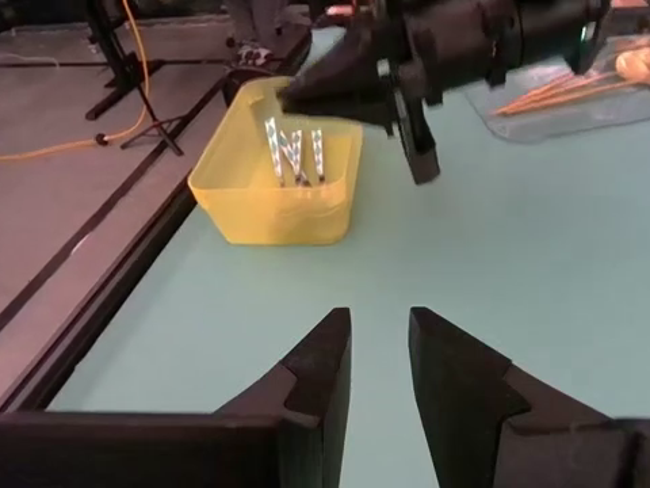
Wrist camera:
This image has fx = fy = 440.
1. The point at x=329, y=382 is less than 2.9 cm from camera, true? Yes or no?
No.
2. Where along the depth axis is the point at x=159, y=39, counting from the camera in centimeters? Reply in plain English.
I'd say 353.1 cm.
3. Depth to the point at x=458, y=433, please. (in centimeters) Reply in plain English.
Somewhere near 7.2 cm.
4. Would the point at x=150, y=157 be farther from the viewpoint than the point at x=187, y=235? Yes or no?
Yes.
5. Which of the point at x=412, y=84 and the point at x=348, y=176 is at the front, depth-wise? Reply in plain English.
Pretty sure it's the point at x=412, y=84.
6. how far between the point at x=187, y=235 and the point at x=412, y=84
(in centimeters) Reply in plain English.
Looks like 24.1 cm.
7. What distance is there between the point at x=329, y=382 and the point at x=150, y=157 in centimeters? Reply in plain English.
Approximately 241.0 cm.
